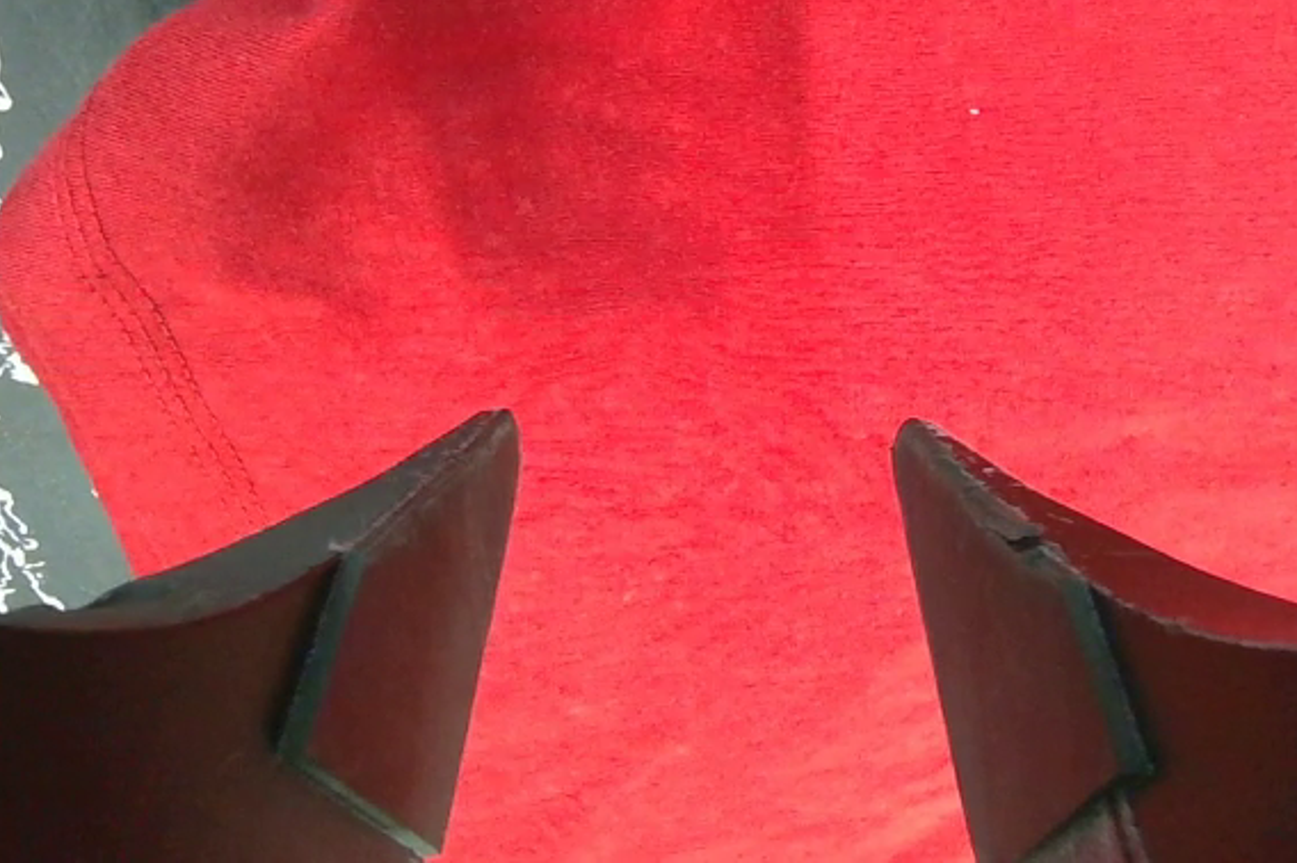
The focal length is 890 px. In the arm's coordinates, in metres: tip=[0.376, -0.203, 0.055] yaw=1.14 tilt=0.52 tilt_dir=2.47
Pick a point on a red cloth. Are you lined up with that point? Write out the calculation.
Red cloth: pixel (722, 122)
Spot straight below the gripper: (682, 347)
Offset right in the image ≈ 0.007 m
Offset up in the image ≈ 0.046 m
Image right, in the arm's axes = (cos(yaw), sin(yaw)) = (cos(1.14), sin(1.14)) = (0.418, 0.909)
Image up, in the arm's axes = (-sin(yaw), cos(yaw)) = (-0.909, 0.418)
Move = offset right × image right + offset up × image up = 0.007 × (0.418, 0.909) + 0.046 × (-0.909, 0.418) = (-0.039, 0.026) m
Goal = tip + move = (0.376, -0.203) + (-0.039, 0.026) = (0.337, -0.177) m
Length of the move = √((-0.039)² + 0.026²) = 0.047 m
Lined up (within 0.02 m)? 0.047 ≥ 0.02, so no
